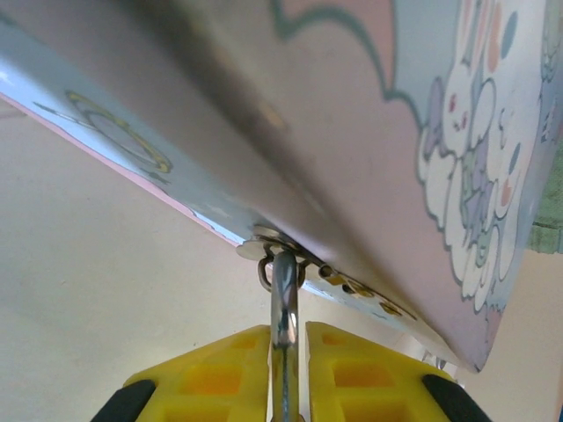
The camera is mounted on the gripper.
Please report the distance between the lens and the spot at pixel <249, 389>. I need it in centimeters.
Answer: about 6.0 cm
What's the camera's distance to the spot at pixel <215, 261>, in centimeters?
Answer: about 11.6 cm
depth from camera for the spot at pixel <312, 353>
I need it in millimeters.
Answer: about 72 mm
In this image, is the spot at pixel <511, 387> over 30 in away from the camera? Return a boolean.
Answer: false
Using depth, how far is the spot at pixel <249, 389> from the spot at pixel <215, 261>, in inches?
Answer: about 2.4 in
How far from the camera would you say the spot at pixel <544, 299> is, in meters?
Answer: about 0.582 m
